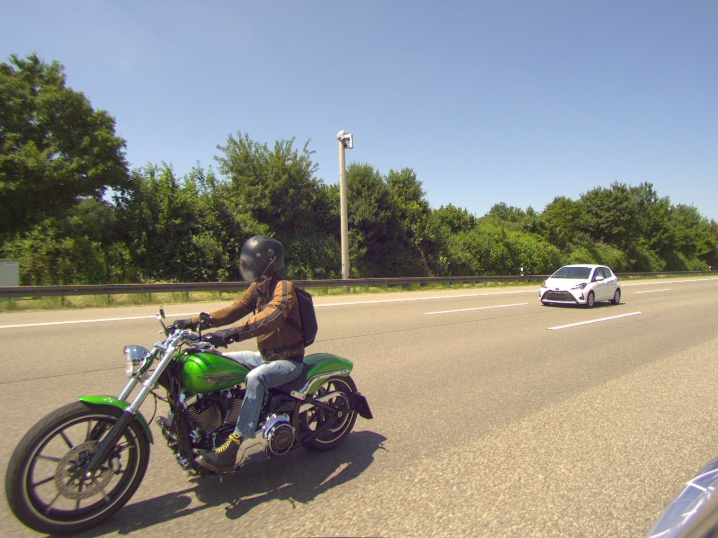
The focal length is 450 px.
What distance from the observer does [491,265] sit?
1575 inches

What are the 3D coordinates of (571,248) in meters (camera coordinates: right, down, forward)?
(24.67, -2.29, 52.83)

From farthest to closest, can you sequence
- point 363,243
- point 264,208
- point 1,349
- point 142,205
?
point 363,243
point 264,208
point 142,205
point 1,349

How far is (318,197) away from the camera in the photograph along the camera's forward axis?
101 ft

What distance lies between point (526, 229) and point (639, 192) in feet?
114

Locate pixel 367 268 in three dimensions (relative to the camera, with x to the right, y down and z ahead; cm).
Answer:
(60, -6, 3073)

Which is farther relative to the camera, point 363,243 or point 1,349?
point 363,243

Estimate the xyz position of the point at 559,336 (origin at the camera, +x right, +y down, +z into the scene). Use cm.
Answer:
(417, 135, 947)

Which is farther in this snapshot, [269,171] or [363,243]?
[363,243]

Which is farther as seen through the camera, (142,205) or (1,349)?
(142,205)

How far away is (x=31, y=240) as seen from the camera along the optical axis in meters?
17.9

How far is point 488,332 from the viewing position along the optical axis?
9851mm

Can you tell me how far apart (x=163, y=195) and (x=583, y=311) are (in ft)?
65.7

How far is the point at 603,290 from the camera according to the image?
53.2 feet

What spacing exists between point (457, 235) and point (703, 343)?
31271 millimetres

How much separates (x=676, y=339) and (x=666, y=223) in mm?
74471

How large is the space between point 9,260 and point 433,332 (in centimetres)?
1617

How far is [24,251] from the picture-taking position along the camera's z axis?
18.6m

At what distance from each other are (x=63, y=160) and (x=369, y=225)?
17675 millimetres

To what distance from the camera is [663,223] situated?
72.1 m

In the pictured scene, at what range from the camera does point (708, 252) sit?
82.0 meters

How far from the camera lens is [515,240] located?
4287 cm

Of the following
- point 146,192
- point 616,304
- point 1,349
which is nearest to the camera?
point 1,349
